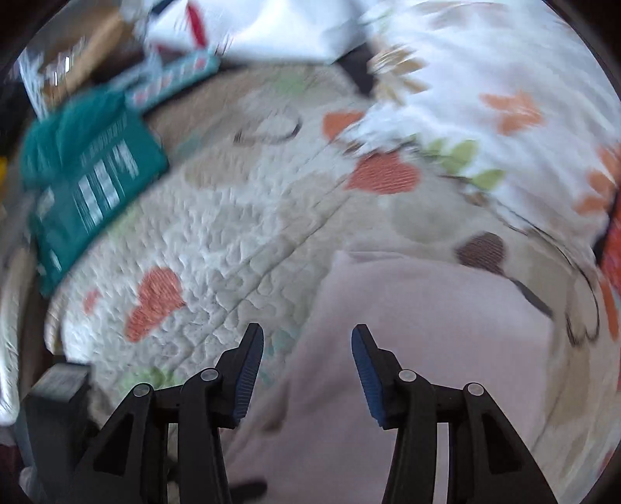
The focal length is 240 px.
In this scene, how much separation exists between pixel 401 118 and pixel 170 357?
38.6 centimetres

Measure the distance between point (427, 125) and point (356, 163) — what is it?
113mm

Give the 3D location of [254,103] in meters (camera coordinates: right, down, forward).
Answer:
(-0.103, -0.320, 0.380)

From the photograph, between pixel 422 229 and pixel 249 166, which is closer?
pixel 422 229

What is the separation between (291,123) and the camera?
0.336m

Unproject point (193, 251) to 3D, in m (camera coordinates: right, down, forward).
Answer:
(-0.126, -0.018, 0.245)

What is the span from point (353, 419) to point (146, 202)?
370mm

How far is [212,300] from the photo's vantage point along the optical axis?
0.213 meters

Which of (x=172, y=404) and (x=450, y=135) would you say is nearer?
(x=172, y=404)

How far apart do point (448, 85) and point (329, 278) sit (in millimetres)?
279

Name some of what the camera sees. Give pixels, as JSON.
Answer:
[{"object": "teal packet", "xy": [93, 174]}]

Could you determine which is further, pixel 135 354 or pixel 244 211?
pixel 244 211

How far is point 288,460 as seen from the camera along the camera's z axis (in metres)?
0.140

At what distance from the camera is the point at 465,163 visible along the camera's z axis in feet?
0.733

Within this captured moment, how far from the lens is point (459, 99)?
0.186 m

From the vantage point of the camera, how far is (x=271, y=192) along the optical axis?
27.2cm

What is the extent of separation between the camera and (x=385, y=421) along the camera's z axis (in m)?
0.064

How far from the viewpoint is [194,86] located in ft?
1.127
